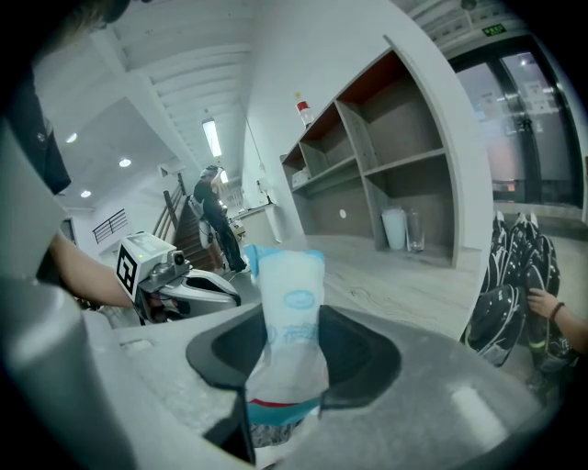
**does the spot at pixel (191, 208) sit closer to the lens than the spot at pixel (224, 145) does
(yes/no)**
yes

**Check whether the camera can see a packet. (yes/no)**
yes

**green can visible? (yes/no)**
no

**how far away is the spot at pixel (382, 245) from the camera in this shot
Measure in inches.**
18.5in

